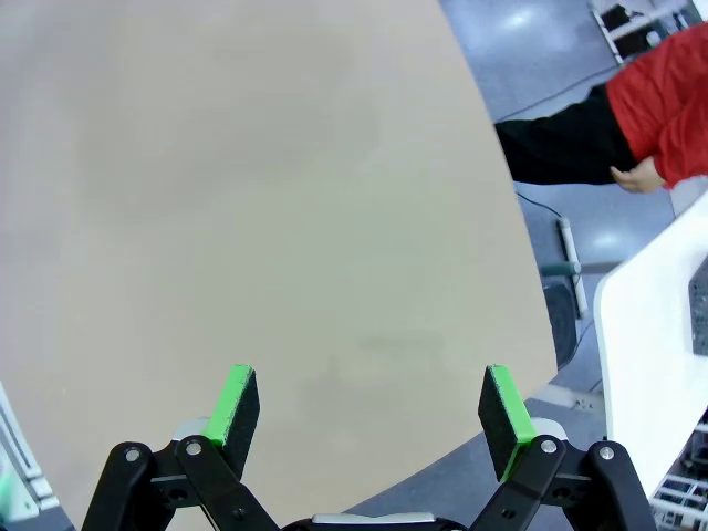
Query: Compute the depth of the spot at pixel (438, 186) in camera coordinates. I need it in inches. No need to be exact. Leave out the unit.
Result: 17
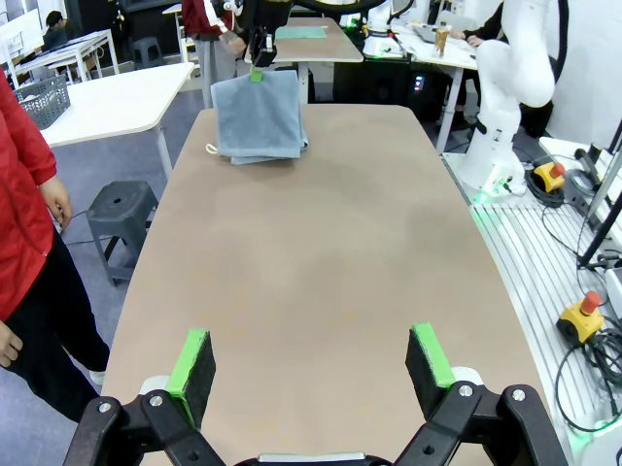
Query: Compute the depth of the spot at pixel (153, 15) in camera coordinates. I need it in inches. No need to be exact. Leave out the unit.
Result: 139
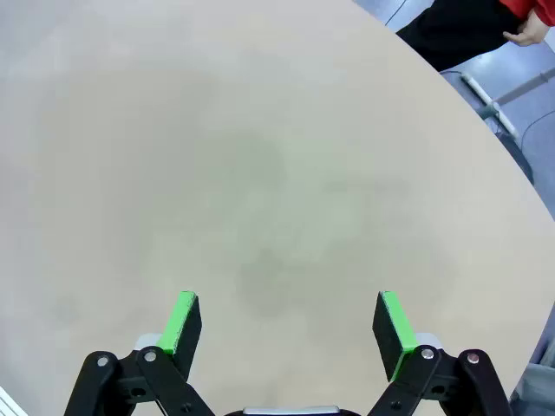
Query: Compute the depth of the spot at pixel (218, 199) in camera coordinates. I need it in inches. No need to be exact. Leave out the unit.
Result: 10
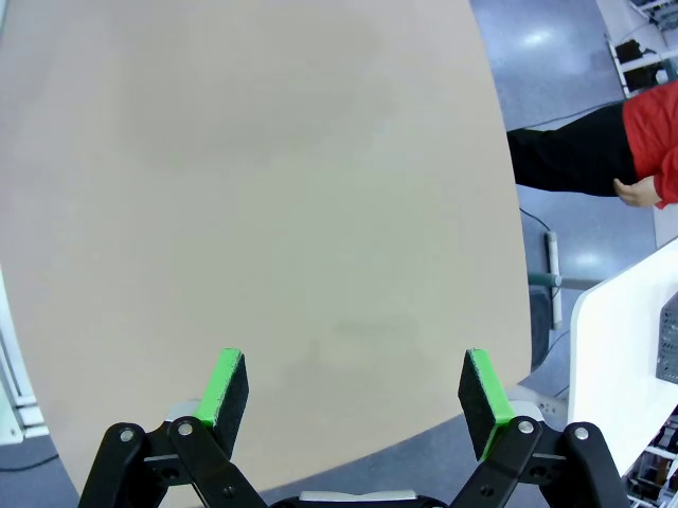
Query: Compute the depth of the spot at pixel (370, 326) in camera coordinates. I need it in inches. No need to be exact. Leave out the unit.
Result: 16
